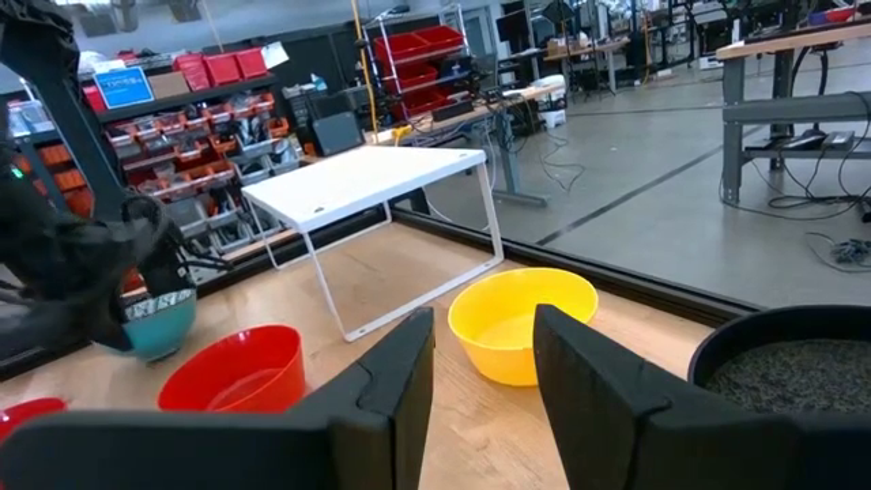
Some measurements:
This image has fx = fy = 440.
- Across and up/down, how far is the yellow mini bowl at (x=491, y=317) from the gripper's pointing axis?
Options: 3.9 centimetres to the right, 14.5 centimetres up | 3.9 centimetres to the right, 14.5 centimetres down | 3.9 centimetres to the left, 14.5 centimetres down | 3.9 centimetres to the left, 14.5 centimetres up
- 3.9 centimetres to the right, 14.5 centimetres down
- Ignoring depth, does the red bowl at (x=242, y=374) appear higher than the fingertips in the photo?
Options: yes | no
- no
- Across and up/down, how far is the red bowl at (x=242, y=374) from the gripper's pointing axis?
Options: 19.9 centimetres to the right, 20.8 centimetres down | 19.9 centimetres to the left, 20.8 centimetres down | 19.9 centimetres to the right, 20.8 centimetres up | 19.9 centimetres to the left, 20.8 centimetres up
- 19.9 centimetres to the left, 20.8 centimetres down
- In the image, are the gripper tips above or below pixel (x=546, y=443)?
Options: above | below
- above
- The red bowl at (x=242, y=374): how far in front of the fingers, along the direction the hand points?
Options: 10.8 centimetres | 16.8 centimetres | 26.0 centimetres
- 26.0 centimetres
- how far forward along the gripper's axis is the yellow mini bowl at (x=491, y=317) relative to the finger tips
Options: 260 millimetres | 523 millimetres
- 260 millimetres
